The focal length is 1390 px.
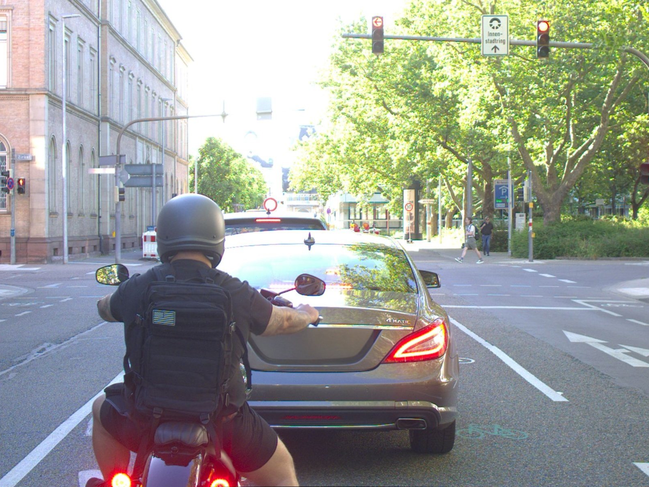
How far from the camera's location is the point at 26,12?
158 feet

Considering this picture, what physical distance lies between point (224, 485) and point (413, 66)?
216ft

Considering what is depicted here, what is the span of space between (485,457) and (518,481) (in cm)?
81

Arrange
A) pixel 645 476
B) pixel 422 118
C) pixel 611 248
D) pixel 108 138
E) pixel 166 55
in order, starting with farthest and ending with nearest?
pixel 166 55
pixel 422 118
pixel 108 138
pixel 611 248
pixel 645 476

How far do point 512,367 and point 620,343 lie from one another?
11.9ft

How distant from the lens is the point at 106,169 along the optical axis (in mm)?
52034

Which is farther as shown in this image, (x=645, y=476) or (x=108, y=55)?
(x=108, y=55)

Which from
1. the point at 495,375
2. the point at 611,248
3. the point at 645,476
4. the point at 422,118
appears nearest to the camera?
the point at 645,476

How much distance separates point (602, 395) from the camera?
1229cm

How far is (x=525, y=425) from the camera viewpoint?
10.4 metres

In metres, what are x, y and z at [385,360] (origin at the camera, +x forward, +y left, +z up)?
(7.94, -0.35, -0.67)

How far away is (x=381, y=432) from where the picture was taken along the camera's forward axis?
314 inches

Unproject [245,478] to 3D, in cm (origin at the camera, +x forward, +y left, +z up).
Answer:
(520, 29, -87)

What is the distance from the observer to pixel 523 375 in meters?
13.8

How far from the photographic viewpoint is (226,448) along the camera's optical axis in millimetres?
4861

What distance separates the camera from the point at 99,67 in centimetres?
5728

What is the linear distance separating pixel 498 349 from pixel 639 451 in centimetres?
708

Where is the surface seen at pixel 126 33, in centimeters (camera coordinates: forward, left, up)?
(6277, 896, 941)

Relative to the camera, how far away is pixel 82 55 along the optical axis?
176 ft

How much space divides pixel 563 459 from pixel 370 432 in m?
1.60

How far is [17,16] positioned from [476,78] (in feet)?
64.8

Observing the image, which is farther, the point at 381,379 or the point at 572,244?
the point at 572,244

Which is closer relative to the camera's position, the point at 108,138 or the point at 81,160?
the point at 81,160
